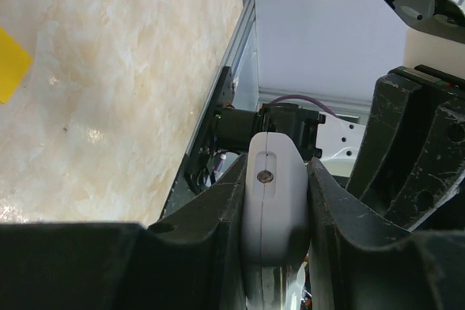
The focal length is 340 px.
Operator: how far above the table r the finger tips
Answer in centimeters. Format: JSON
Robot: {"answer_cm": 13.3}
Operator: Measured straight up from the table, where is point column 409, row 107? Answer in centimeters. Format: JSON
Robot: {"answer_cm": 18.9}
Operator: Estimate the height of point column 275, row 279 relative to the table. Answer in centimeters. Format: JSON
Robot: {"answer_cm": 14.0}
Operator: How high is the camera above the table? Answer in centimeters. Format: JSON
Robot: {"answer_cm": 14.4}
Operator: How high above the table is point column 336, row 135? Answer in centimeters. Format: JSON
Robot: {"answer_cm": 18.0}
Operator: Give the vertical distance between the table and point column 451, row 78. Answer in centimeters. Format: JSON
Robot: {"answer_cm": 20.6}
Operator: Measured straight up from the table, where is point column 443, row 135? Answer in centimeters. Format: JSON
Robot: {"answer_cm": 20.0}
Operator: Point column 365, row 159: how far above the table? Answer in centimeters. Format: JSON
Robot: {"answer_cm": 17.4}
